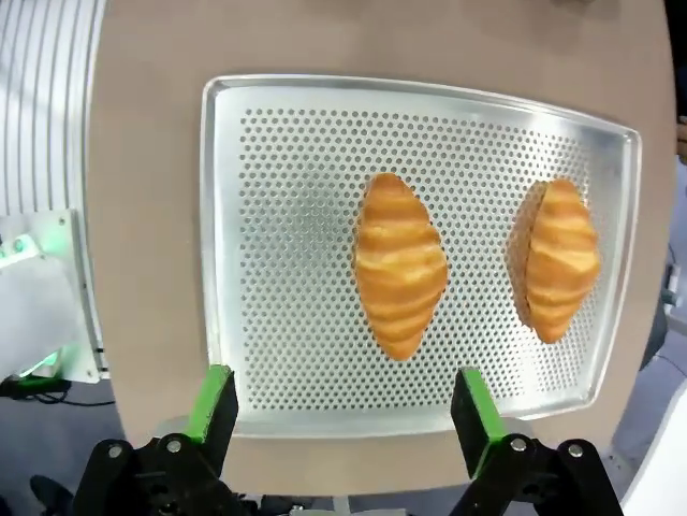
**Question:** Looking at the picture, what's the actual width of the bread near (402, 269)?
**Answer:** 6.7 centimeters

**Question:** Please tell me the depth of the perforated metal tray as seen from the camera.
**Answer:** 28.5 centimeters, roughly.

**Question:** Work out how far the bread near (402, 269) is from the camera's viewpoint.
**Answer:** Looks like 26.7 centimeters.

